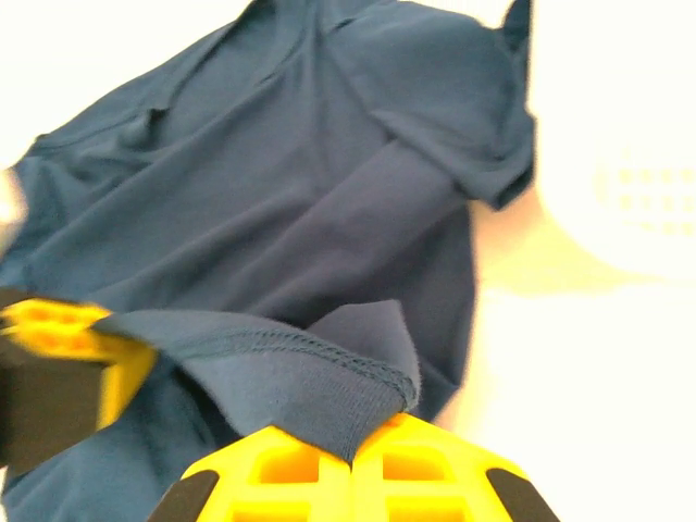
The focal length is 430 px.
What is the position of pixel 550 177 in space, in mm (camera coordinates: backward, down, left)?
(-155, -31, -76)

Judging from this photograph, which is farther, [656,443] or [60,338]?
[656,443]

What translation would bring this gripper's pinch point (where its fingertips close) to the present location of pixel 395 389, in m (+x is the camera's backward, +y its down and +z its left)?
(0.010, -0.010, -0.009)

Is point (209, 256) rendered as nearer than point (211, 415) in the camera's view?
No

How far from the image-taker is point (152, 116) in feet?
1.28

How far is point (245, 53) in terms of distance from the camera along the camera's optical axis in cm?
37.7

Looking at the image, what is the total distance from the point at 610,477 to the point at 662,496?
0.02 meters

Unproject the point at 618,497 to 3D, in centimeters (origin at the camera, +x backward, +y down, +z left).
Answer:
(-20.4, 11.3, -13.3)

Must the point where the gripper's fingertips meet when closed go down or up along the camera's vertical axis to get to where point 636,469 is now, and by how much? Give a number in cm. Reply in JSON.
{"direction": "down", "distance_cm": 6.5}

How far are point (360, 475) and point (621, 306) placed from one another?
0.22 metres

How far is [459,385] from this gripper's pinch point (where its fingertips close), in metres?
0.16

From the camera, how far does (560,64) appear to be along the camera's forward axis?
0.543ft

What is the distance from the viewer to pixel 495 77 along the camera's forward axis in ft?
0.95

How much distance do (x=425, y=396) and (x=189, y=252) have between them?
0.665 feet

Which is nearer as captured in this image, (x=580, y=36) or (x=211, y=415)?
(x=580, y=36)

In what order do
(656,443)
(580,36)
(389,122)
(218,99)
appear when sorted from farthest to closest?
(218,99), (389,122), (656,443), (580,36)

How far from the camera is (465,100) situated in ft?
0.96

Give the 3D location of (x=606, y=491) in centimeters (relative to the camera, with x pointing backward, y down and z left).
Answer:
(-20.6, 11.1, -12.8)

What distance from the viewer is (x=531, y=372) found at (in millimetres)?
232

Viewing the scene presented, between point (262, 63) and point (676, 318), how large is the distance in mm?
347

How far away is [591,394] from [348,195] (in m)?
0.18

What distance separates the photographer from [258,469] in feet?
0.22

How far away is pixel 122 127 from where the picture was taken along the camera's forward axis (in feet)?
1.32

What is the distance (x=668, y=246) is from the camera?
135 mm

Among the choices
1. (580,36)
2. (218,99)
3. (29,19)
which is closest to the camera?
(580,36)

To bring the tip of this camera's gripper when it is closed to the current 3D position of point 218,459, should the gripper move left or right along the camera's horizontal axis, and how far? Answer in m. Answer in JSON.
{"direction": "left", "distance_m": 0.021}

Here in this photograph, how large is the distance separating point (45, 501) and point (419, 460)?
315mm
